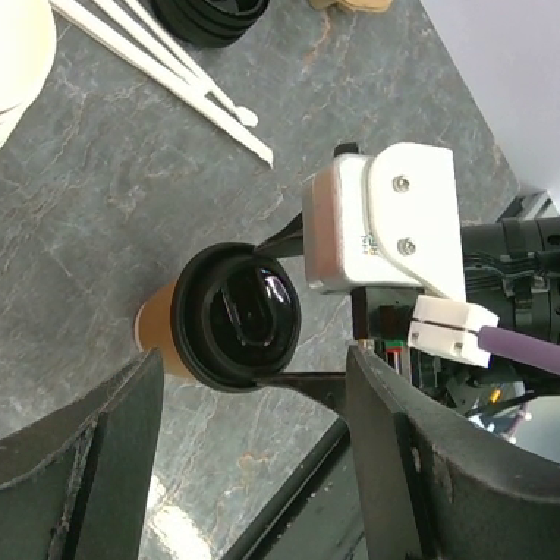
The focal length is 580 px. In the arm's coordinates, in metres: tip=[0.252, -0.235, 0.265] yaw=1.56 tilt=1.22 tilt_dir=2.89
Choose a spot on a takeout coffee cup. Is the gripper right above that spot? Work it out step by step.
Takeout coffee cup: pixel (223, 324)
Going straight down, the gripper lands at: (32, 412)
Gap right in the picture ≈ 0.077 m
Gap up in the picture ≈ 0.045 m
Picture right, in the arm's axes = (cos(yaw), sin(yaw)) = (cos(1.56), sin(1.56)) = (0.011, 1.000)
Picture up, in the arm's axes = (-sin(yaw), cos(yaw)) = (-1.000, 0.011)
Move = gap right * picture right + gap up * picture up = 0.077 * (0.011, 1.000) + 0.045 * (-1.000, 0.011) = (-0.044, 0.077) m
Target = tip + move = (0.252, -0.235) + (-0.044, 0.077) = (0.208, -0.158) m
Distance to move = sqrt((-0.044)^2 + 0.077^2) = 0.089 m
Lined up (within 0.02 m)? 0.089 >= 0.02, so no
